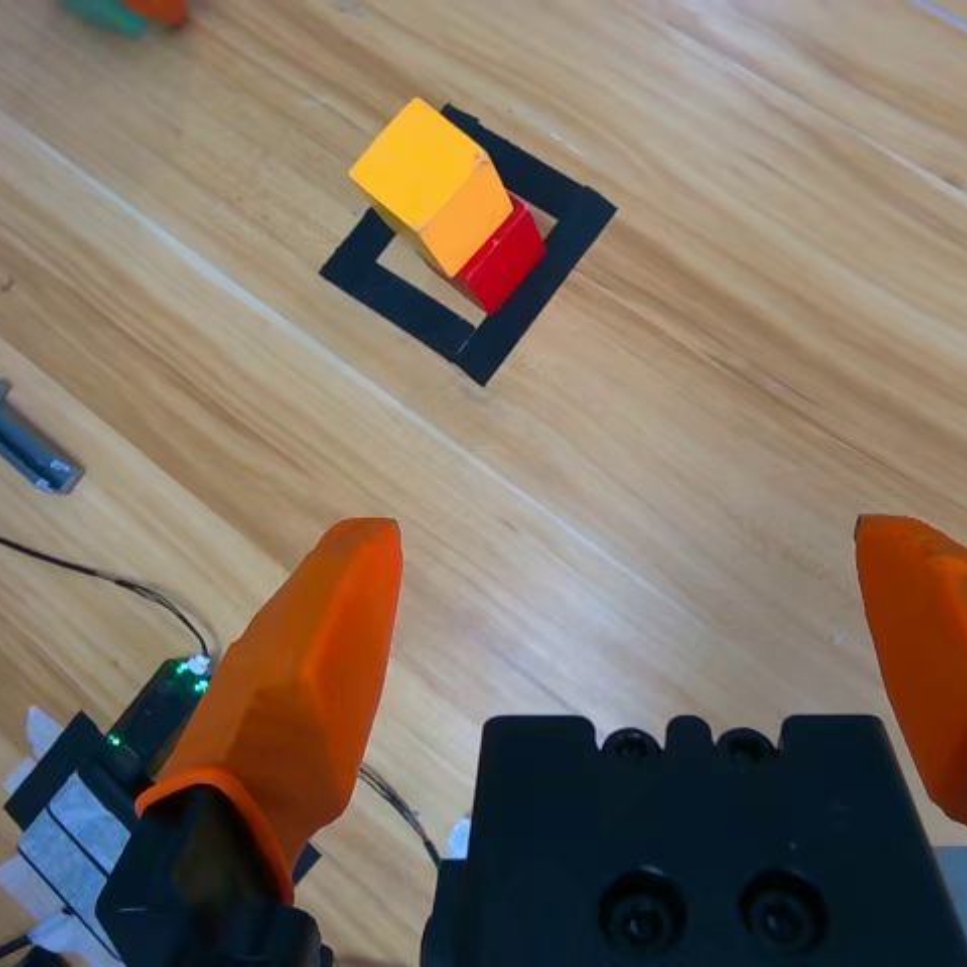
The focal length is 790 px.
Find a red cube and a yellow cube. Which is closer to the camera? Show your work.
Red cube: at (506, 260), depth ≈ 33.6 cm
Yellow cube: at (430, 180), depth ≈ 28.3 cm
Compare the depths: 28.3 < 33.6
Answer: yellow cube
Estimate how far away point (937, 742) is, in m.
0.12
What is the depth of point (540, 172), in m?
0.37
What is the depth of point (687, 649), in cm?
32.9
